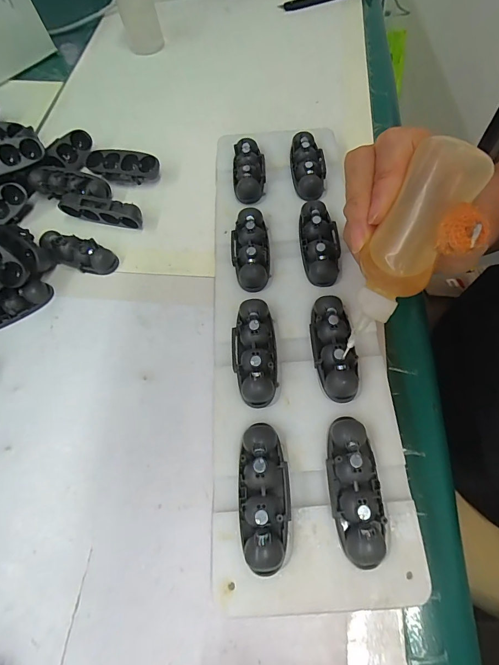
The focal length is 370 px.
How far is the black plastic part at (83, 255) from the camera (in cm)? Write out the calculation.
Opposite edges: (39, 245), (119, 262)
True size ≈ 6.2 cm
Apparent size = √((119 - 39)² + (262 - 245)²) = 82 px
Depth = focal length × true size / apparent size = 370 × 6.2 / 82 = 28.0 cm
